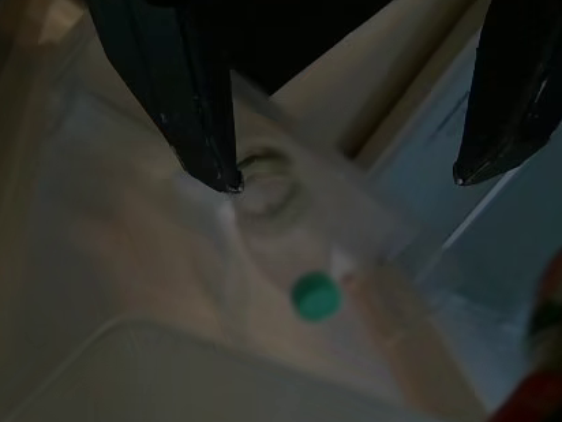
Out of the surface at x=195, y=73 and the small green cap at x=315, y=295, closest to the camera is the surface at x=195, y=73.
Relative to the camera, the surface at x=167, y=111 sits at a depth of eight centimetres.
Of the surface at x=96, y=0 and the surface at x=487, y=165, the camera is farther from the surface at x=487, y=165.
